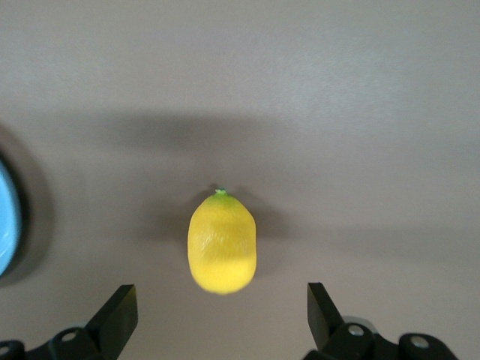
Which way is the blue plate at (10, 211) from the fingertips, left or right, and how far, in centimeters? Left 21.5 cm.
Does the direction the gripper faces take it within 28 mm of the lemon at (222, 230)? Yes.
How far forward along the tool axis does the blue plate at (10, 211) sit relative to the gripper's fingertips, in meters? 0.123 m.
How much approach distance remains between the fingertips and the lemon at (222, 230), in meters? 0.065 m.
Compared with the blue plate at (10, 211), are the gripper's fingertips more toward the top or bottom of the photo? Bottom.
